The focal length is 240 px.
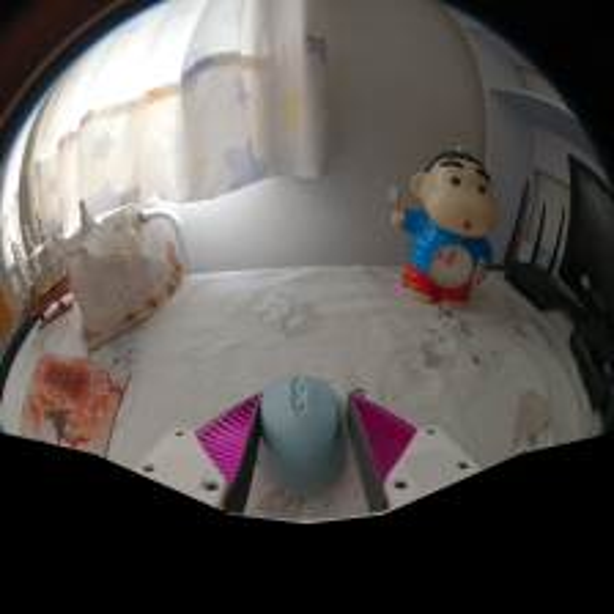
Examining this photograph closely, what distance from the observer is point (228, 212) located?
1.804 ft

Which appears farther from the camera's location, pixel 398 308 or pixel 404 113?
pixel 404 113

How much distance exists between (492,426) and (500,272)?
1.338ft

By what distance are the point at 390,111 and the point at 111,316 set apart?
0.675 metres

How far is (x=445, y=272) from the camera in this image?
28.3cm

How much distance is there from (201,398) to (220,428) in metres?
0.109

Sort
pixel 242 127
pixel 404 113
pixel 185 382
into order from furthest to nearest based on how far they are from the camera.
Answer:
pixel 404 113 → pixel 242 127 → pixel 185 382

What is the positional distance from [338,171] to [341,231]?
0.157 m

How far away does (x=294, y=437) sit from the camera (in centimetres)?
11.3

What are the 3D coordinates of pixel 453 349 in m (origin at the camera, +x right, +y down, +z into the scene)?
(0.174, 0.052, 0.243)

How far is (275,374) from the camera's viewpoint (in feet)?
0.735

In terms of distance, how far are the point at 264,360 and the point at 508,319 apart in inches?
14.73

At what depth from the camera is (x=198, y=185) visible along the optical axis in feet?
1.217

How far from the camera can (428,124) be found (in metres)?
0.403

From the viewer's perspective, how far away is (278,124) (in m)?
0.404

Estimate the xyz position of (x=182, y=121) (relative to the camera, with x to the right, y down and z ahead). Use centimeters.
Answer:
(-23.9, -35.1, 30.0)

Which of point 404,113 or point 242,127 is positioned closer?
point 242,127

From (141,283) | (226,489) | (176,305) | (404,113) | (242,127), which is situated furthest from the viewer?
(404,113)

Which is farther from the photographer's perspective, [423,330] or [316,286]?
[316,286]

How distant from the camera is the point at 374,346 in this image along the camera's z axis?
252mm

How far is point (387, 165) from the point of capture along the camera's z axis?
484 mm

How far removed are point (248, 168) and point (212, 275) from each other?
0.230m

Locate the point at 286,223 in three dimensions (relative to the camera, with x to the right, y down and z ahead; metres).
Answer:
(-0.052, -0.207, 0.576)
